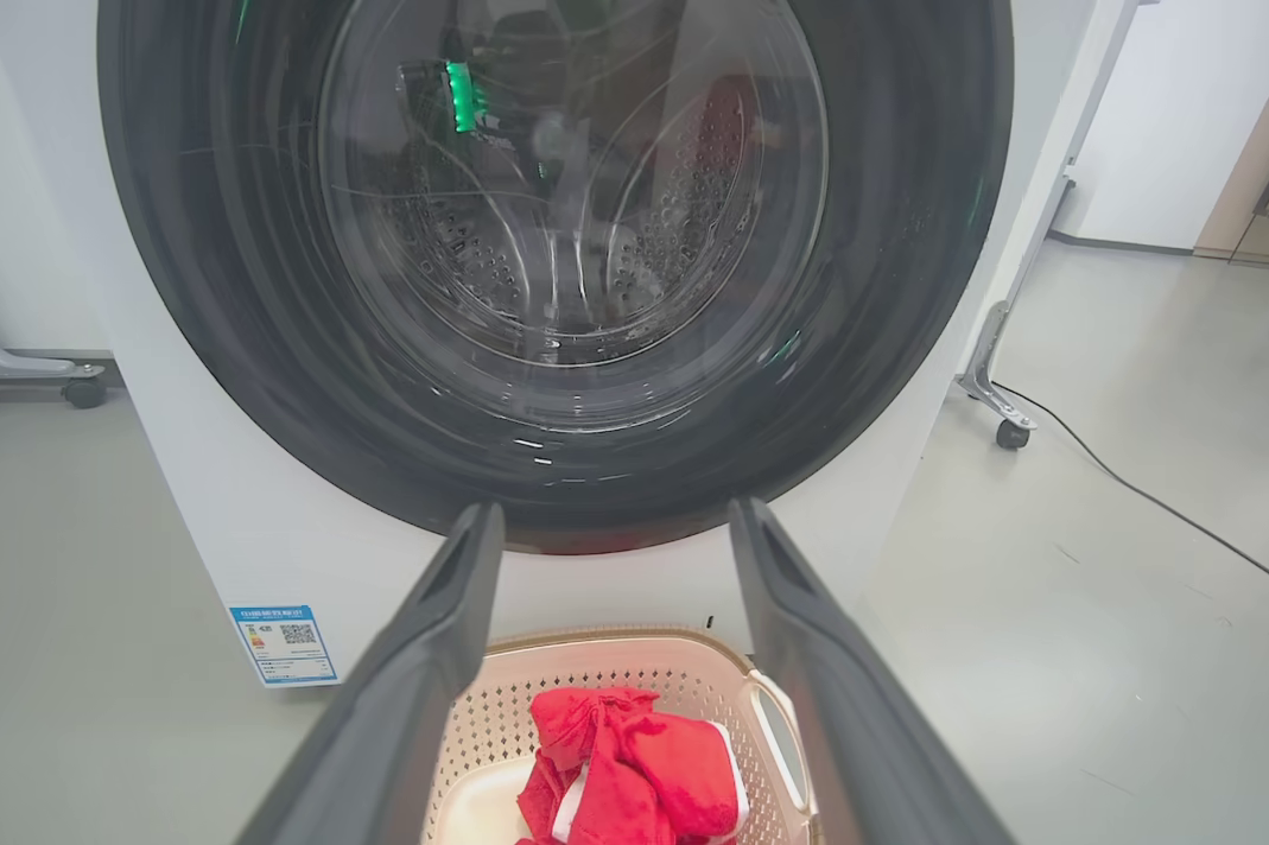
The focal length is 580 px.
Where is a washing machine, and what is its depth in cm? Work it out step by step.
Position in the image: (528, 253)
Edges: (112, 342), (964, 342)
Apparent size = 964 - 112 = 852 px
Real size: about 55.4 cm
Distance from the camera = focal length * real size / apparent size = 580 * 55.4 / 852 = 37.7 cm
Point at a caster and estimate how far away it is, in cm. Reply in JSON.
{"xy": [1009, 434], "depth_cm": 104.8}
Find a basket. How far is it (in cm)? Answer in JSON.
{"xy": [677, 662], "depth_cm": 45.8}
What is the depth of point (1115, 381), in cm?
133.0
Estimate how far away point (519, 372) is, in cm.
41.2
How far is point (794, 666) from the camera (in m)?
0.07
